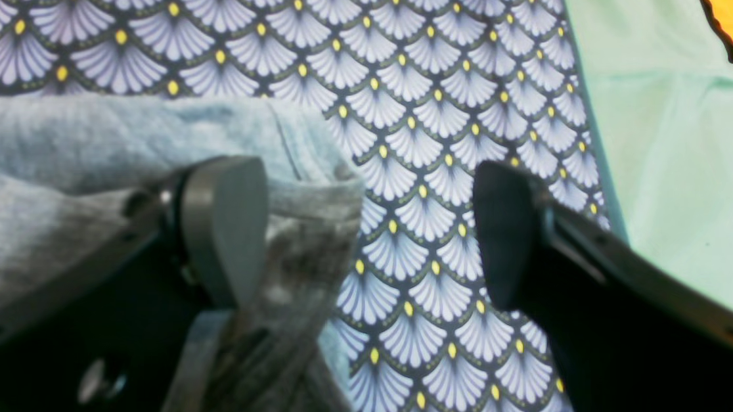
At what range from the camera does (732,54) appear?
1.203 feet

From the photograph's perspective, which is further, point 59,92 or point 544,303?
point 59,92

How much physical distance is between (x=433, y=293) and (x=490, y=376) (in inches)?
1.88

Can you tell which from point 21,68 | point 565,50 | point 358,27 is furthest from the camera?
point 565,50

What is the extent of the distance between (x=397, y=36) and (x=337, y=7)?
1.44 inches

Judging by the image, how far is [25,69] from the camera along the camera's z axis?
14.0 cm

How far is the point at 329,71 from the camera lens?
0.613 ft

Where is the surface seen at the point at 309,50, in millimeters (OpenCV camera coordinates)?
(-29, -80, 186)

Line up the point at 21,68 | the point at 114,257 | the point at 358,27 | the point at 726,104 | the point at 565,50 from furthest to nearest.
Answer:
1. the point at 726,104
2. the point at 565,50
3. the point at 358,27
4. the point at 21,68
5. the point at 114,257

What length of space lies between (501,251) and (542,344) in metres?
0.127

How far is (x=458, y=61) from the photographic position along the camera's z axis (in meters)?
0.216

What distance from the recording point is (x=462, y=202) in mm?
191

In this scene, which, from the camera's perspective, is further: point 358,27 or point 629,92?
point 629,92

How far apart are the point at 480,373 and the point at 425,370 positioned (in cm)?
2.9

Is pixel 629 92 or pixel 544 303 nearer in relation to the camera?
pixel 544 303

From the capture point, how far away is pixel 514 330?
0.180 metres

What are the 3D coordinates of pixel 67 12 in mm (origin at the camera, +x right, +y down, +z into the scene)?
(-125, -81, 151)

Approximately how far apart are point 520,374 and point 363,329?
0.276 feet

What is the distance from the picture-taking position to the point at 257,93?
0.170 meters

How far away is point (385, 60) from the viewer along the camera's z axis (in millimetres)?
200

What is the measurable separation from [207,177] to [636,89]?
13.01 inches

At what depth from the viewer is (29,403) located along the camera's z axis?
47 millimetres

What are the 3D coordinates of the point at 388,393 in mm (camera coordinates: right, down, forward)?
(9, 80, 151)
